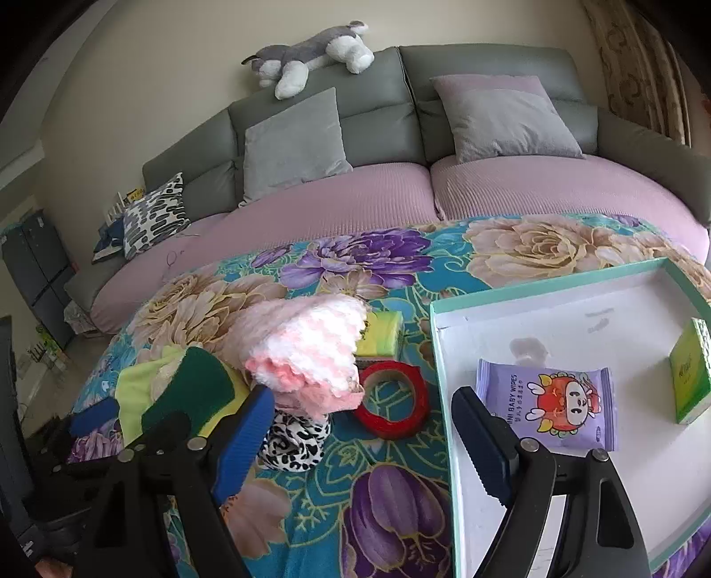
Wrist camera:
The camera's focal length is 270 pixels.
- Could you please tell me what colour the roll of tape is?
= The roll of tape is red.
- Report the depth value at point [556, 219]. Use cm. Just the number.
= 30.2
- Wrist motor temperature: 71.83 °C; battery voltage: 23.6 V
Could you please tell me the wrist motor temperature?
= The wrist motor temperature is 71.83 °C.
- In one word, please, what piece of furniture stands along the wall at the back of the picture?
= Sofa
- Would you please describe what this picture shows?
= A robot's gripper is held over a flowery cloth with a fluffy cloth, a roll of tape and a shallow box holding a pack of wipes, with a sofa and cushions behind.
- Distance of point [237, 517] from the lens, in cm? Just the number.
= 13.8
- Depth estimate for the wipes pack near [556, 405], please. Use cm. Just the number.
= 12.7
